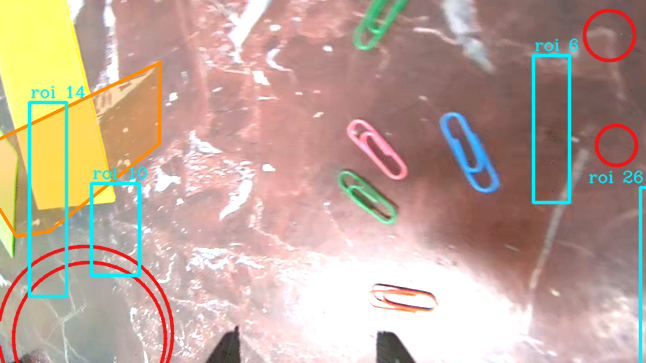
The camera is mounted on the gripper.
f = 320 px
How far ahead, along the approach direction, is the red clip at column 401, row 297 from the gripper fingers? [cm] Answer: approximately 3.4 centimetres
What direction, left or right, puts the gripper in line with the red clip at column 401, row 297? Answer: right
